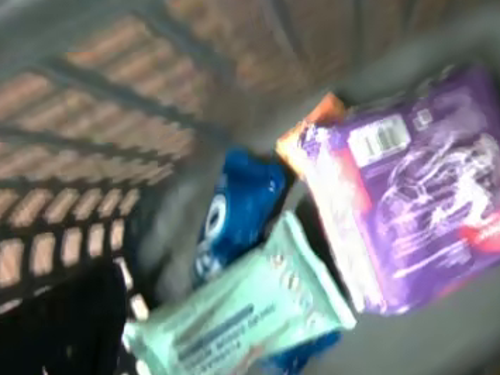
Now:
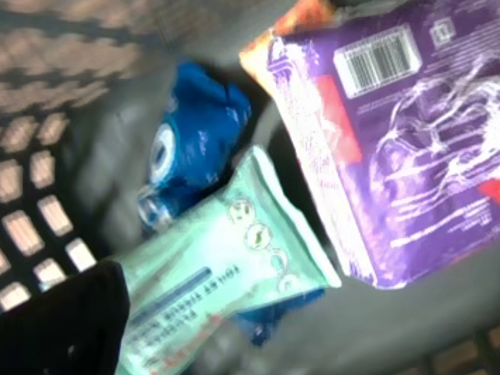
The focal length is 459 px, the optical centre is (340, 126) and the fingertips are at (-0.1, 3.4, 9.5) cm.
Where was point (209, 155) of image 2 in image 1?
[251, 219]
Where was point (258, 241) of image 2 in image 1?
[290, 285]
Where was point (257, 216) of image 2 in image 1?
[289, 264]
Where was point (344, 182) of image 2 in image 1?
[359, 226]
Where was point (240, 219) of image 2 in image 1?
[276, 266]
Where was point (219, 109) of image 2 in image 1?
[260, 181]
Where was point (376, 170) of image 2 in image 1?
[381, 216]
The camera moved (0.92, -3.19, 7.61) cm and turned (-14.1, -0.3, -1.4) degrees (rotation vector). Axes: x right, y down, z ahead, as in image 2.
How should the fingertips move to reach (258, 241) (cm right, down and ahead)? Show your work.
Match in image 1: (290, 285)
Lens distortion: small
Corrected for the turn = (290, 285) rotated by (14.1, 0.3, 1.4) degrees = (293, 165)
Parallax in y = 165 - 241 = -76 px
Pixels from centre = 165 - 126 = 39 px
Depth = (focal length * move down - pixels from centre * move ahead) / parallax = (459 * (-3.19) - 39 * 7.61) / (-76) = (-1464.21 - 296.79) / (-76) = -1761 / (-76) = 23.2 cm
Right of the camera = (x - centre x) * depth / focal length = (258 - 340) * 23.2 / 459 = -4.1 cm
Down from the camera = (y - centre y) * depth / focal length = (241 - 126) * 23.2 / 459 = 5.8 cm
Offset = (right, down, depth) - fingertips = (-4.1, 5.8, 23.2) - (-0.1, 3.4, 9.5) = (-4.0, 2.4, 13.7) cm
Between the fingers? no
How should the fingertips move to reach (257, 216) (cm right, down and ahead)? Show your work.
Match in image 1: (289, 264)
Lens distortion: small
Corrected for the turn = (289, 264) rotated by (14.1, 0.3, 1.4) degrees = (292, 146)
Parallax in y = 146 - 216 = -70 px
Pixels from centre = 146 - 126 = 20 px
Depth = (focal length * move down - pixels from centre * move ahead) / parallax = (459 * (-3.19) - 20 * 7.61) / (-70) = (-1464.21 - 152.2) / (-70) = -1616.41 / (-70) = 23.1 cm
Right of the camera = (x - centre x) * depth / focal length = (257 - 340) * 23.1 / 459 = -4.2 cm
Down from the camera = (y - centre y) * depth / focal length = (216 - 126) * 23.1 / 459 = 4.5 cm
Offset = (right, down, depth) - fingertips = (-4.2, 4.5, 23.1) - (-0.1, 3.4, 9.5) = (-4.1, 1.1, 13.6) cm
Between the fingers? no
